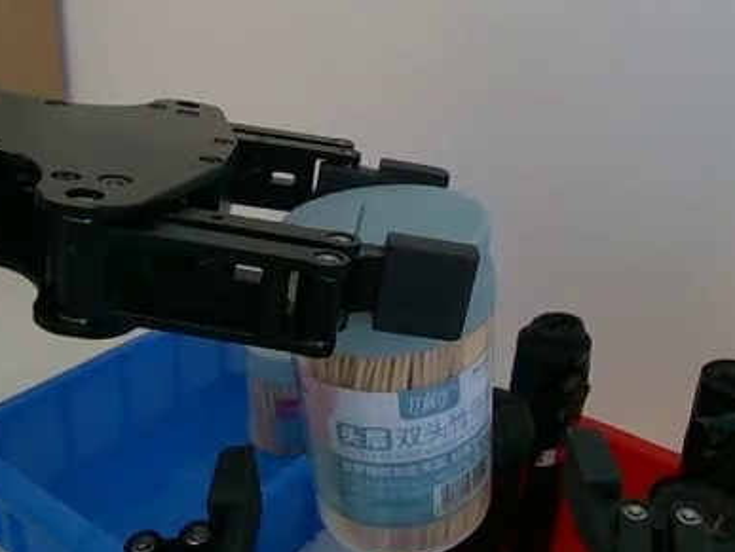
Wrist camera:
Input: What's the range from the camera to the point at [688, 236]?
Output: 0.488 m
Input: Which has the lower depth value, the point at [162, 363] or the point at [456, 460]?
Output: The point at [456, 460]
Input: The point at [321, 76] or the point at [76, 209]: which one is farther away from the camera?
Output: The point at [321, 76]
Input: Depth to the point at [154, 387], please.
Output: 0.538 m
